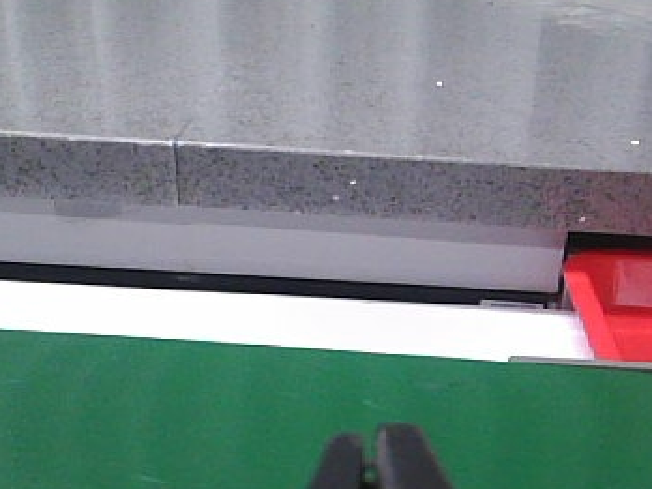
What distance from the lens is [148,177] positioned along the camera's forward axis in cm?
51.6

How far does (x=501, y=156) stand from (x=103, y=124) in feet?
0.74

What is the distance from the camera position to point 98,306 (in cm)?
53.6

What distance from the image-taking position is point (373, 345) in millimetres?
504

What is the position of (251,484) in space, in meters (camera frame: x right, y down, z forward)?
(-0.023, 0.076, 0.292)

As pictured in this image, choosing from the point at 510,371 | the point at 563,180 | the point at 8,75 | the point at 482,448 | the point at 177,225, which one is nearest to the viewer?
the point at 482,448

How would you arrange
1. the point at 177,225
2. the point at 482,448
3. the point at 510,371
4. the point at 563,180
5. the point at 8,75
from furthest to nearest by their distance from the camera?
the point at 8,75 → the point at 177,225 → the point at 563,180 → the point at 510,371 → the point at 482,448

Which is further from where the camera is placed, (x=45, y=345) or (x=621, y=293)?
(x=621, y=293)

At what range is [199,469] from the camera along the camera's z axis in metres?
0.30

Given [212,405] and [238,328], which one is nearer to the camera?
[212,405]

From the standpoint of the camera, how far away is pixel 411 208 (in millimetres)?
512

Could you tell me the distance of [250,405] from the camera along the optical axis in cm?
33.0

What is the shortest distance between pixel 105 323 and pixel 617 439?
0.991 feet

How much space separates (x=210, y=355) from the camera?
35.9cm

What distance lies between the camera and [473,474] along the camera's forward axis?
297mm

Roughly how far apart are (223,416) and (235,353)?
0.133 ft

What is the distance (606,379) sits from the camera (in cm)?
35.0

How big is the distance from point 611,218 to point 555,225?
31 mm

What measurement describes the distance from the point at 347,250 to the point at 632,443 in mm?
256

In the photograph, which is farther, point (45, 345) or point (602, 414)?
point (45, 345)

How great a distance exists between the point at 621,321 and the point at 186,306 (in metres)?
0.25

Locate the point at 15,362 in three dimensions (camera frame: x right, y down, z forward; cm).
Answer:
(-11.6, 4.4, 35.2)

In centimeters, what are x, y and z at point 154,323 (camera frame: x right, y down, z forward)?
(-9.5, 4.4, 51.9)
